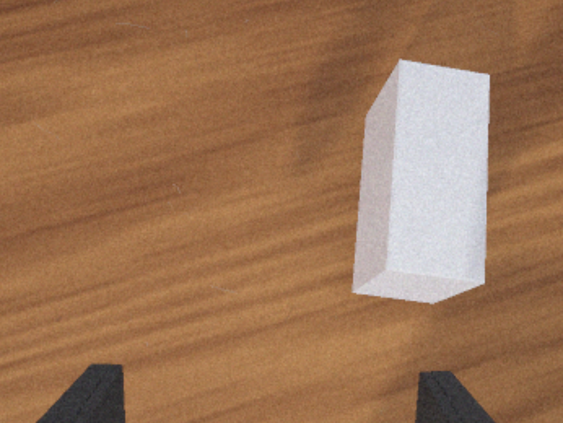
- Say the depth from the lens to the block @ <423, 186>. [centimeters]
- Maybe 18.0 centimeters.
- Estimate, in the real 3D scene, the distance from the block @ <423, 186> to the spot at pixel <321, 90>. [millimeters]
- The distance is about 70 millimeters.
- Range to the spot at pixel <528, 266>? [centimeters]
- The camera is 22.1 centimeters from the spot at pixel <528, 266>.
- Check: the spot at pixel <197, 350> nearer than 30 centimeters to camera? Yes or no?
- Yes.
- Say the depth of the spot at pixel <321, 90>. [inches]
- 9.1 inches from the camera.
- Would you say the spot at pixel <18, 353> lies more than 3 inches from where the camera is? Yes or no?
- Yes.
